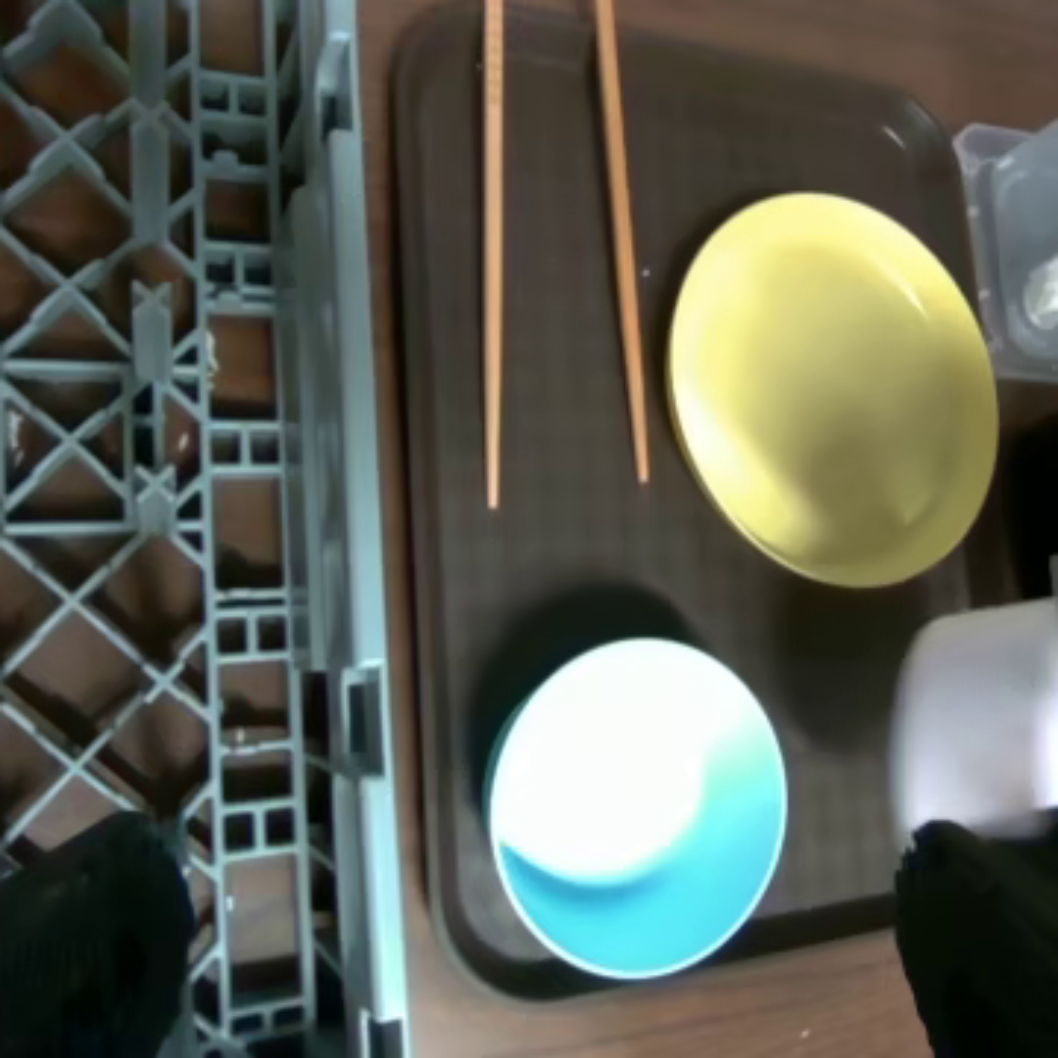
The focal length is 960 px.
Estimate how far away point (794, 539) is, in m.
0.436
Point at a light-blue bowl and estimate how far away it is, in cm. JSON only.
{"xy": [636, 794], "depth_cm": 39.0}
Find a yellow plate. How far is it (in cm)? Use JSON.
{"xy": [827, 365], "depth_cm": 45.5}
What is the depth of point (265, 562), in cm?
34.5
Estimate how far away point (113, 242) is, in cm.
33.7
